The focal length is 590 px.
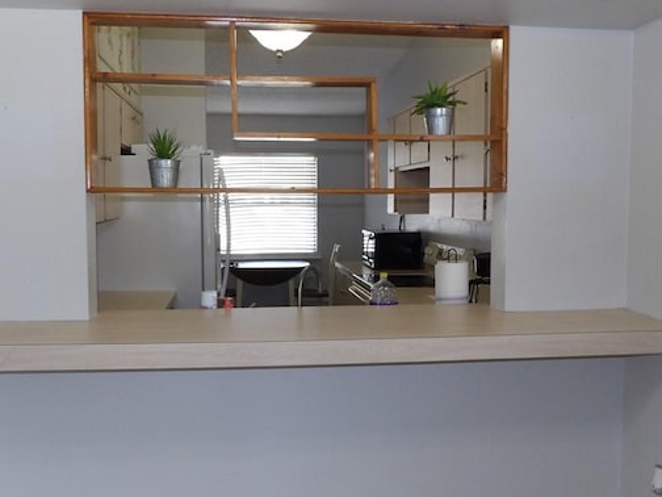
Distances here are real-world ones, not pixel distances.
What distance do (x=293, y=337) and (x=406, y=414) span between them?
28.1 inches

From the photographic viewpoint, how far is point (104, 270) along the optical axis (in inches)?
138

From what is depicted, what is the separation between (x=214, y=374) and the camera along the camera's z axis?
84.1 inches

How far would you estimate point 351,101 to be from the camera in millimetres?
6243

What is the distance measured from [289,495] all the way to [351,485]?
9.1 inches

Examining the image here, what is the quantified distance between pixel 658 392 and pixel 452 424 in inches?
28.3

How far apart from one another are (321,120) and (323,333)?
548cm

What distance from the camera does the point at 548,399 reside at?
2297 mm

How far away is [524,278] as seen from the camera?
2160 mm

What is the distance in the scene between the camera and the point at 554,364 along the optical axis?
2292 millimetres

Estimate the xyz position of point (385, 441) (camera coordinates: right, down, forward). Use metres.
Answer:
(0.20, 0.72, 2.23)

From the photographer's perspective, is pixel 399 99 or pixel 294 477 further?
pixel 399 99

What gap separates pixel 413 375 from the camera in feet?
7.31

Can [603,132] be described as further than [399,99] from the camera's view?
No

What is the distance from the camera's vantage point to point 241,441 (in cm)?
216

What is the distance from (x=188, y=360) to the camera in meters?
1.69

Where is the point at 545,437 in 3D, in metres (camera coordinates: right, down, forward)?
(0.82, 0.72, 2.30)

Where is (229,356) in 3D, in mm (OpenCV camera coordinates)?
(-295, 313, 1704)

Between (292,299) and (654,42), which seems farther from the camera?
(292,299)

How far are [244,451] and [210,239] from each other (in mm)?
1663

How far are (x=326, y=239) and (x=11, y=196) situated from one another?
17.0ft
